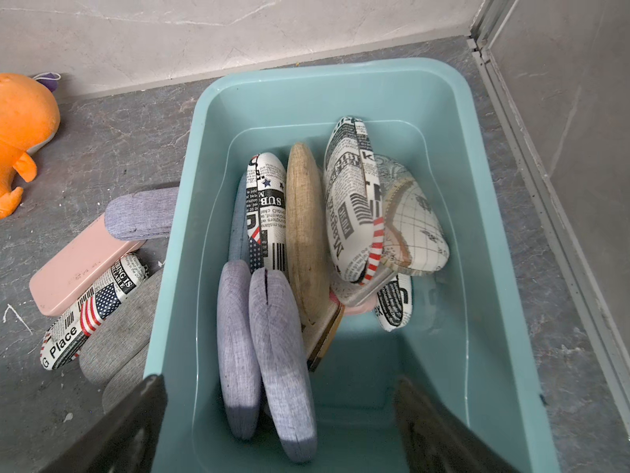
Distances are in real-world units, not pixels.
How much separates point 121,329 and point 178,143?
286 mm

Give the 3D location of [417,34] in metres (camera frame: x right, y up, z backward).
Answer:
(0.178, 0.332, -0.494)

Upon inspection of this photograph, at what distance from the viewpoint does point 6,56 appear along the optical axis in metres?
0.412

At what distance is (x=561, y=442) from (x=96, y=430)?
0.410m

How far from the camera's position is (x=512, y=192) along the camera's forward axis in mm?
388

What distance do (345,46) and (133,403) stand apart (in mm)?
571

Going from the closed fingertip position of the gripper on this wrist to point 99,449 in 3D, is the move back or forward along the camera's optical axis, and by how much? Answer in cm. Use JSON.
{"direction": "back", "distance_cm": 3.8}

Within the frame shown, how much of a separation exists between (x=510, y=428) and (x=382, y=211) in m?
0.132

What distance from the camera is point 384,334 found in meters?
0.323

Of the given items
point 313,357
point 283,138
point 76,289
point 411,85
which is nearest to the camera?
point 411,85

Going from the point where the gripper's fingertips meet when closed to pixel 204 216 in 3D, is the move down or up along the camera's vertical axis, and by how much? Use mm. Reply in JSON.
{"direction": "up", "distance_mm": 66}

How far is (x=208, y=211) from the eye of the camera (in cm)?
22.5

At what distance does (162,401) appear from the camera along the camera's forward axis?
88mm

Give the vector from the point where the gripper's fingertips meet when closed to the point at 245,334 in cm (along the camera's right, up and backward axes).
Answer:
(-3.9, -1.4, -8.9)

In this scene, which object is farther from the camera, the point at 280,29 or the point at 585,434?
the point at 280,29

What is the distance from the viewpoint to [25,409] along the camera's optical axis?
30.1 cm

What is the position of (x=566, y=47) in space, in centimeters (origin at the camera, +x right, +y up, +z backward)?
(33.1, 23.5, -39.9)

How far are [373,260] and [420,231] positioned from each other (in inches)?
2.33

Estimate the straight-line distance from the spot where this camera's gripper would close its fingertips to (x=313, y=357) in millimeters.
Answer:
182

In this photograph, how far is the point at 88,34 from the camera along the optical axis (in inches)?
16.02

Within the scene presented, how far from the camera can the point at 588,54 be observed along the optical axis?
37.4 centimetres

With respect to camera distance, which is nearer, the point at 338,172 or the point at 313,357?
the point at 338,172

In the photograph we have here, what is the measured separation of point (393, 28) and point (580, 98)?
0.288 m

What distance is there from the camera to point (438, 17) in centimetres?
48.6

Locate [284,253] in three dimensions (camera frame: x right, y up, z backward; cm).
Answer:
(-2.9, -1.5, -23.9)

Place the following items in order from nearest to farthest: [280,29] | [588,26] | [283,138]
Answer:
[283,138], [588,26], [280,29]

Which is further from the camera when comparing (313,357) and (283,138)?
(283,138)
